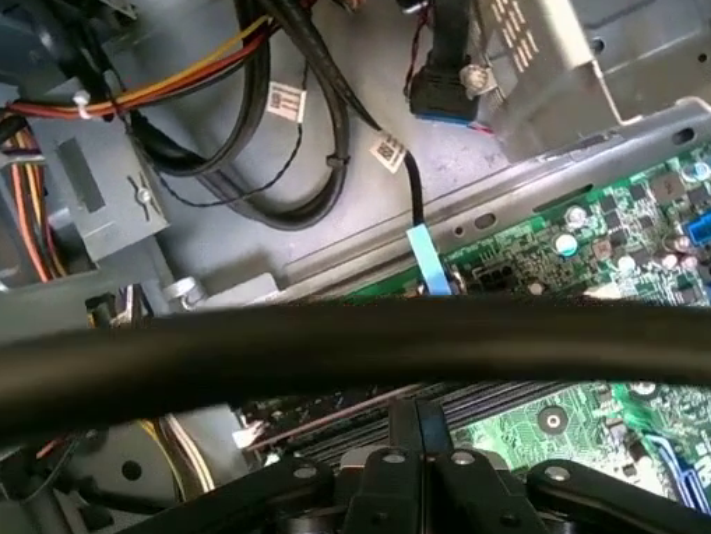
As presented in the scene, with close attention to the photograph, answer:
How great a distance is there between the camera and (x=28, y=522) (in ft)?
0.875

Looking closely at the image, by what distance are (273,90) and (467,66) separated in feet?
0.352

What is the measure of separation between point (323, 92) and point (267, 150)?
0.117 feet

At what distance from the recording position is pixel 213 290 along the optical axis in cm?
25.7

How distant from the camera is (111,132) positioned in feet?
0.629

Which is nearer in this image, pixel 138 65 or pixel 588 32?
pixel 588 32

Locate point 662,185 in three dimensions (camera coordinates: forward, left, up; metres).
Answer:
(0.205, -0.118, 0.031)

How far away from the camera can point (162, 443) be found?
25.3 cm

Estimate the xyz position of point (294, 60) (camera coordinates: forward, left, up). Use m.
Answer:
(0.232, 0.026, 0.088)

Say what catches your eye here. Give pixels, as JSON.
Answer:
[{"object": "thick black cable", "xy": [377, 351]}]

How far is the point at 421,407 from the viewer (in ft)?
0.504

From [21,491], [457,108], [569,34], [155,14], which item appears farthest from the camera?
[155,14]

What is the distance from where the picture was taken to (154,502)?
0.889 feet

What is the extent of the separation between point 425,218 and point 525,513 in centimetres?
15.9

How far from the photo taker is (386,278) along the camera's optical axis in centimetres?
22.9

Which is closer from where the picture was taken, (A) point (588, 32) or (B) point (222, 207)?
(A) point (588, 32)

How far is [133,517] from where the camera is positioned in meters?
0.274

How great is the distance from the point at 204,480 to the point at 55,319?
119 millimetres
